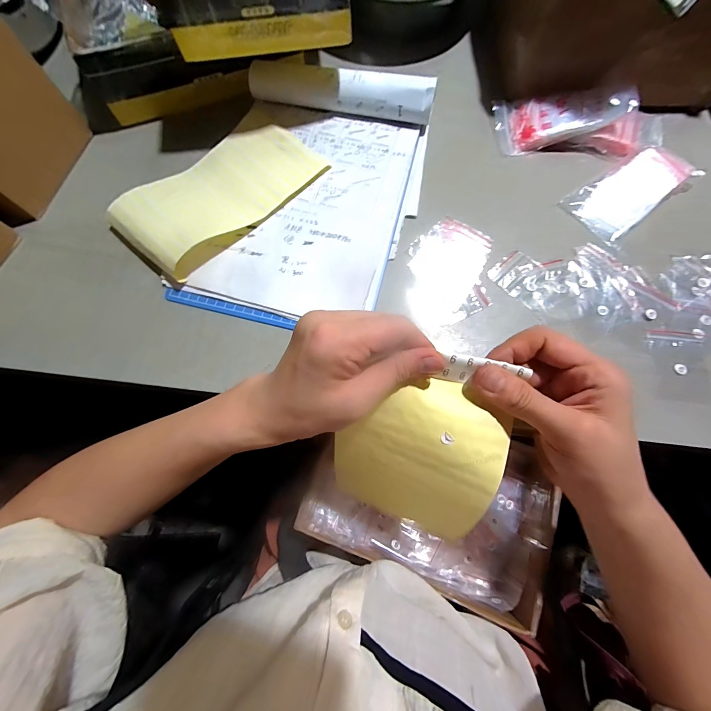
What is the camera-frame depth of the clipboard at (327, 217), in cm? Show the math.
Edges: (360, 70), (263, 323)
True size across the line of sight: about 28.9 cm
Size in pixels = sqrt((360 - 263)^2 + (323 - 70)^2) = 271 px
Focal length: about 310 px
Distance from the camera = focal length * true size / size in pixels = 310 * 28.9 / 271 = 33.1 cm
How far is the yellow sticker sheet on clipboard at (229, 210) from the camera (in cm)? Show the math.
Edges: (136, 250), (291, 133)
True size across the line of sight: about 21.1 cm
Size in pixels = sqrt((291 - 136)^2 + (250 - 133)^2) = 194 px
Distance from the camera = focal length * true size / size in pixels = 310 * 21.1 / 194 = 33.7 cm
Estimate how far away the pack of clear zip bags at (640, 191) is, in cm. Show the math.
Edges: (584, 227), (676, 156)
True size across the line of sight: about 12.7 cm
Size in pixels = sqrt((676 - 584)^2 + (227 - 156)^2) = 116 px
Distance from the camera = focal length * true size / size in pixels = 310 * 12.7 / 116 = 33.9 cm
